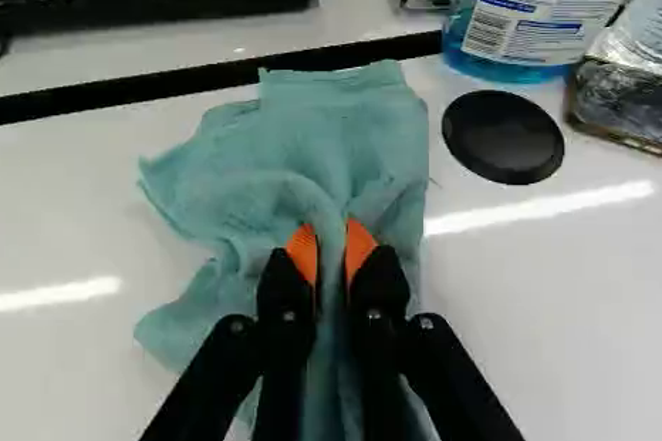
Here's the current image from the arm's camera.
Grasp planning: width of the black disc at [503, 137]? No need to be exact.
92mm
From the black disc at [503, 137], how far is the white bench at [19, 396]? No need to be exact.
339mm
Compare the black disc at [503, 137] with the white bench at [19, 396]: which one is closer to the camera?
The white bench
